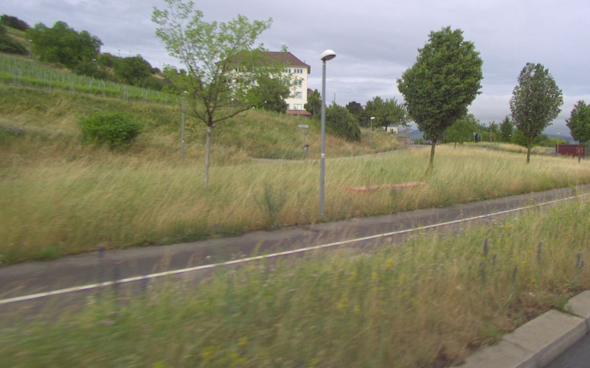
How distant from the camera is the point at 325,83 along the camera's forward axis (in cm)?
1089

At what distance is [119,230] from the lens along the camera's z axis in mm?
8570

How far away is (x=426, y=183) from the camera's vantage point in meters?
14.9

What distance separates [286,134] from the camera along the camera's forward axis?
41.0 metres

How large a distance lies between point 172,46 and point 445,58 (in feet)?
44.0

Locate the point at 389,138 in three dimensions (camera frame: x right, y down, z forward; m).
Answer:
(15.66, -7.22, 71.72)

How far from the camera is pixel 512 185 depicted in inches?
706

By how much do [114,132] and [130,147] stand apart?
129 cm

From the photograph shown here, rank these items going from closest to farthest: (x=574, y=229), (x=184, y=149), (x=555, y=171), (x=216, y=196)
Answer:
(x=574, y=229)
(x=216, y=196)
(x=555, y=171)
(x=184, y=149)

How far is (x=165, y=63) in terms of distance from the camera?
41.8ft

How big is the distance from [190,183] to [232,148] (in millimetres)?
18216

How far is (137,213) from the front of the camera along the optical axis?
9286 millimetres

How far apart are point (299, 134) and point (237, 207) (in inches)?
1297

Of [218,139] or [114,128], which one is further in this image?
[218,139]

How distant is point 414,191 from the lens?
13919mm

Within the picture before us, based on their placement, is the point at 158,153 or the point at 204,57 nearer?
the point at 204,57

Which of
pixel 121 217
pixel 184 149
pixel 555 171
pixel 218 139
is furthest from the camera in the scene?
pixel 218 139

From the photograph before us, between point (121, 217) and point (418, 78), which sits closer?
point (121, 217)

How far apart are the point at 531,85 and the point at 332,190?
24186 millimetres

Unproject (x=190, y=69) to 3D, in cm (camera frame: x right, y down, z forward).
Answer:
(-297, -316, 1268)

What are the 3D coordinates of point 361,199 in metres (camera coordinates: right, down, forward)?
(1.88, 0.42, 12.26)

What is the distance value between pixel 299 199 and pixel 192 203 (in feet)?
9.64

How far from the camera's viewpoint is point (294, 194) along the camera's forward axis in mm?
11615
